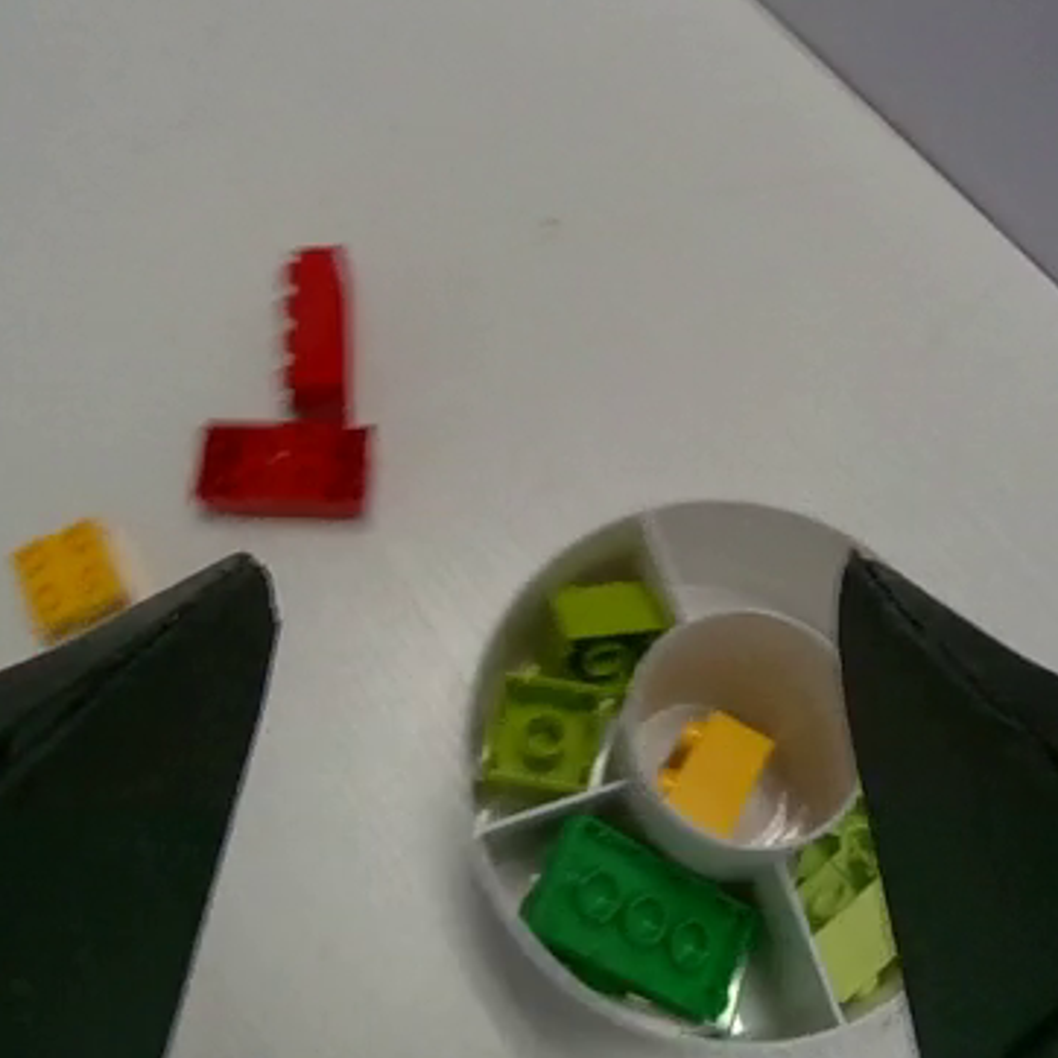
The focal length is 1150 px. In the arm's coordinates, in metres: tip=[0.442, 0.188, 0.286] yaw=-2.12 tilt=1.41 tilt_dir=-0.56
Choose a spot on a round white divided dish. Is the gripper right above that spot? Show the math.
Round white divided dish: at (673, 588)
Where the gripper would land: (507, 859)
Error right in the image ~ 0.047 m
Error up in the image ~ 0.082 m
Image right, in the arm's axes = (cos(yaw), sin(yaw)) = (cos(-2.12), sin(-2.12)) = (-0.522, -0.853)
Image up, in the arm's axes = (-sin(yaw), cos(yaw)) = (0.853, -0.522)
Move = error right * image right + error up * image up = 0.047 * (-0.522, -0.853) + 0.082 * (0.853, -0.522) = (0.045, -0.083) m
Goal = tip + move = (0.442, 0.188) + (0.045, -0.083) = (0.487, 0.105) m
Distance to move = sqrt(0.045**2 + (-0.083)**2) = 0.094 m
Lined up (within 0.02 m)? 0.094 >= 0.02, so no
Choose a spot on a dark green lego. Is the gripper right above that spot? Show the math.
Dark green lego: at (641, 925)
Where the gripper would land: (507, 859)
Error right in the image ~ 0.036 m
Error up in the image ~ -0.015 m
Image right, in the arm's axes = (cos(yaw), sin(yaw)) = (cos(-2.12), sin(-2.12)) = (-0.522, -0.853)
Image up, in the arm's axes = (-sin(yaw), cos(yaw)) = (0.853, -0.522)
Move = error right * image right + error up * image up = 0.036 * (-0.522, -0.853) + (-0.015) * (0.853, -0.522) = (-0.032, -0.023) m
Goal = tip + move = (0.442, 0.188) + (-0.032, -0.023) = (0.410, 0.165) m
Distance to move = sqrt((-0.032)**2 + (-0.023)**2) = 0.039 m
Lined up (within 0.02 m)? 0.039 >= 0.02, so no
